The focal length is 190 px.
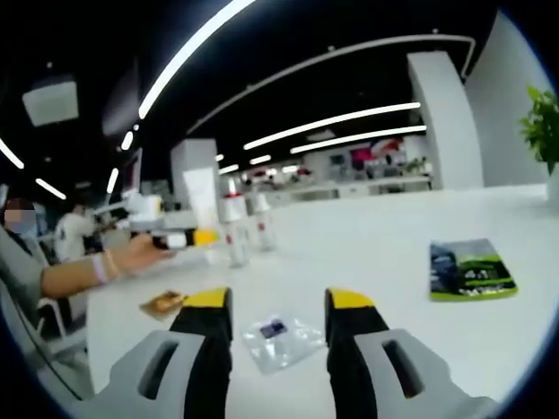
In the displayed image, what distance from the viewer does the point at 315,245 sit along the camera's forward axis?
0.38 meters

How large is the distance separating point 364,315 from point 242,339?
12.3 centimetres

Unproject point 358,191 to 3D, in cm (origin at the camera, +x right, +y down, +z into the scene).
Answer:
(99.2, -22.5, 225.3)

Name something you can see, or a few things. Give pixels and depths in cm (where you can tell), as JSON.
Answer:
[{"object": "tube", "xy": [204, 194], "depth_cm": 35.4}, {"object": "clear sachet", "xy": [281, 336]}, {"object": "white table", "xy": [372, 261], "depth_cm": 25.3}, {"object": "green packet", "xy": [469, 270]}]

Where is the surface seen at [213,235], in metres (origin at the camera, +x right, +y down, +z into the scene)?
(-0.122, 0.049, 0.341)

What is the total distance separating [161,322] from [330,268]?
241mm

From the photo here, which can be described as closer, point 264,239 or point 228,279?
point 228,279

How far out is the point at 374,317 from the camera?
0.07m

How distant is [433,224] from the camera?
322mm

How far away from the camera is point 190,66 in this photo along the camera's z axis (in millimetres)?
2123

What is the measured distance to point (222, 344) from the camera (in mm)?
62

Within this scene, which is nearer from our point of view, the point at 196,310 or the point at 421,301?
the point at 196,310

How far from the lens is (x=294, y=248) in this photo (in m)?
0.39

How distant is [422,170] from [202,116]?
5377 mm

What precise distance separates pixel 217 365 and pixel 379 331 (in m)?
0.07

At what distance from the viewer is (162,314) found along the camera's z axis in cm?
18.1

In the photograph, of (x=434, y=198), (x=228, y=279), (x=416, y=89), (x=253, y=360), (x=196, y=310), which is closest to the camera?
(x=196, y=310)

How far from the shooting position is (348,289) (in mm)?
201
